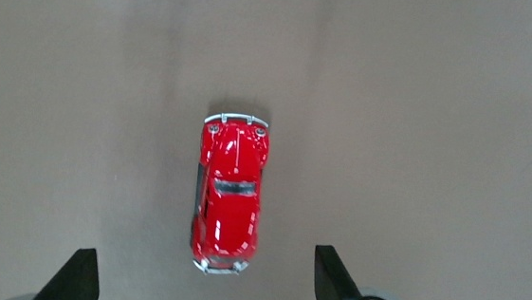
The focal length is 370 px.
[INFO] jaw tips to the toy @ (233,156) forward along the gripper's axis: 6.9 centimetres
[INFO] in-plane offset from the gripper axis to the toy @ (233,156): right 1.2 centimetres, up 3.1 centimetres
